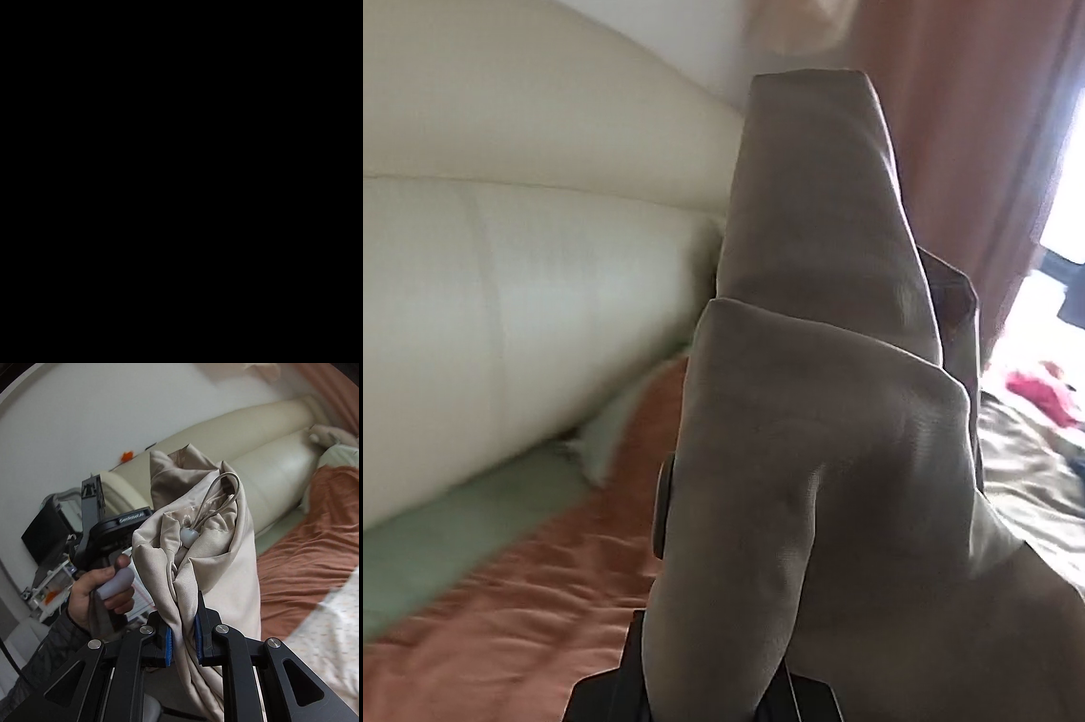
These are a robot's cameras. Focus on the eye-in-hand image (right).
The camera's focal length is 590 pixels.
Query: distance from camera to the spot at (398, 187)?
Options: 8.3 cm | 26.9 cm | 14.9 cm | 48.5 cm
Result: 48.5 cm
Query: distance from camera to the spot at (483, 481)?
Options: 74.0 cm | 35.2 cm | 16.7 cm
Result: 74.0 cm
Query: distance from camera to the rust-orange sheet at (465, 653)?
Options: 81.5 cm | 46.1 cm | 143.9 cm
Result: 46.1 cm
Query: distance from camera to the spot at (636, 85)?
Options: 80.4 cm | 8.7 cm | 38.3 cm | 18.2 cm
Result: 80.4 cm
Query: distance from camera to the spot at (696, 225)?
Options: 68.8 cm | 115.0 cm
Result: 115.0 cm
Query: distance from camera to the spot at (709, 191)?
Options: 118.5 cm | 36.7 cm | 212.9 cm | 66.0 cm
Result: 118.5 cm
